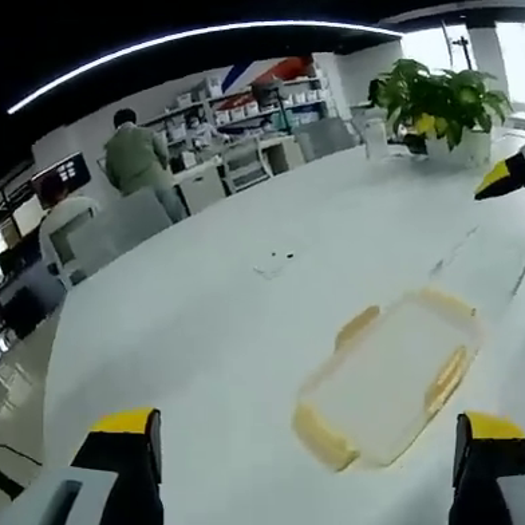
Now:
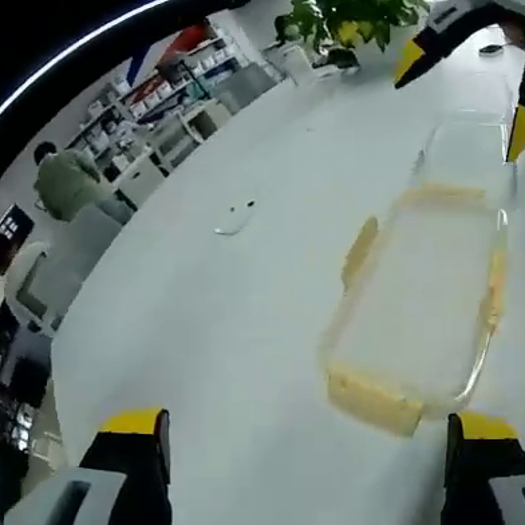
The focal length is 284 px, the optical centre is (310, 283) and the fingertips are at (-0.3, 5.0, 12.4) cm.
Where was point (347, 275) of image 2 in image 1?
[340, 339]
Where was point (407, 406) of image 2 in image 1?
[345, 448]
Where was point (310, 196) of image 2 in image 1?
[340, 266]
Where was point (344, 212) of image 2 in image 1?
[361, 290]
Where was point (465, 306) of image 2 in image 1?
[417, 393]
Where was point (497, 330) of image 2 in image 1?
[434, 419]
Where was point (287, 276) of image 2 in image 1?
[296, 324]
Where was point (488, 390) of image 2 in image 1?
[412, 464]
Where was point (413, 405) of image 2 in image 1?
[349, 448]
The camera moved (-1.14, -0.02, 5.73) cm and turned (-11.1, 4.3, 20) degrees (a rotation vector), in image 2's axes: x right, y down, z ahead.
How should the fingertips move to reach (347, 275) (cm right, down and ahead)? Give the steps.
In image 1: (340, 339)
Lens distortion: small
With the camera's turn undone = (340, 339) rotated by (11.1, -4.3, -20) degrees = (326, 275)
Parallax in x = 326 - 347 = -21 px
Pixels from centre = 326 - 310 = 16 px
Depth = (focal length * move right - pixels from centre * move ahead) / parallax = (284 * (-1.14) - 16 * 5.73) / (-21) = (-323.76 - 91.68) / (-21) = -415.44 / (-21) = 19.8 cm
Right of the camera = (x - centre x) * depth / focal length = (347 - 310) * 19.8 / 284 = 2.6 cm
Down from the camera = (y - centre y) * depth / focal length = (275 - 283) * 19.8 / 284 = -0.6 cm
Offset = (right, down, depth) - fingertips = (2.6, -0.6, 19.8) - (-0.3, 5.0, 12.4) = (2.9, -5.6, 7.4) cm
Would closing now pinch that exact spot? no
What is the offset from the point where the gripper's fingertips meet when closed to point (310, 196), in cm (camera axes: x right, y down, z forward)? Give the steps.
In image 1: (340, 266)
Lens distortion: too large to triangulate
Estimated depth: about 33.3 cm
Right of the camera: about 0.0 cm
Down from the camera: about -10.6 cm
Offset = (right, down, depth) - fingertips = (0.0, -10.6, 33.3) - (-0.3, 5.0, 12.4) = (0.3, -15.6, 20.9) cm
Would closing now pinch that exact spot? no
